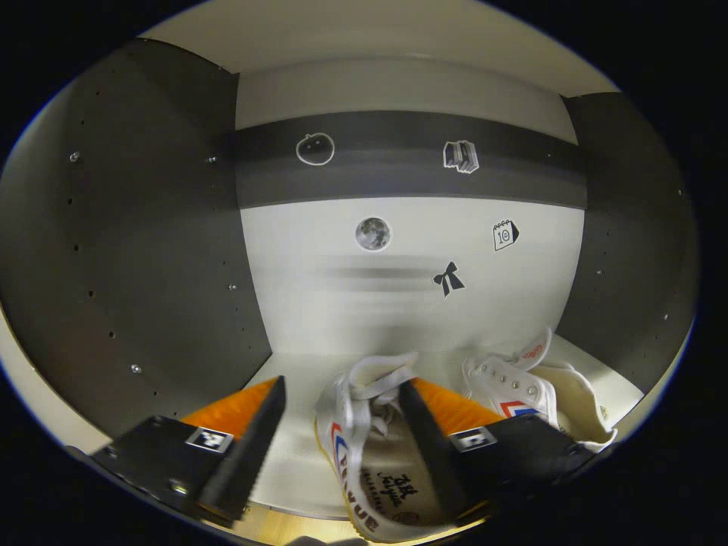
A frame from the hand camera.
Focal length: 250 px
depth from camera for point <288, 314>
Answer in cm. Point <288, 314> lies at roughly 31.0 centimetres from the camera.
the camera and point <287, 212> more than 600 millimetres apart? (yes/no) no
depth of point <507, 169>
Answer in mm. Point <507, 169> is at a depth of 235 millimetres.
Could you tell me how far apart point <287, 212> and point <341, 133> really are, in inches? Point <287, 212> and point <341, 133> are 4.7 inches apart.
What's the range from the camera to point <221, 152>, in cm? Along the camera's viewing axis, point <221, 152> is 20.1 centimetres out.
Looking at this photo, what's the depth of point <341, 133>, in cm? From the lens, point <341, 133> is about 22.5 centimetres away.
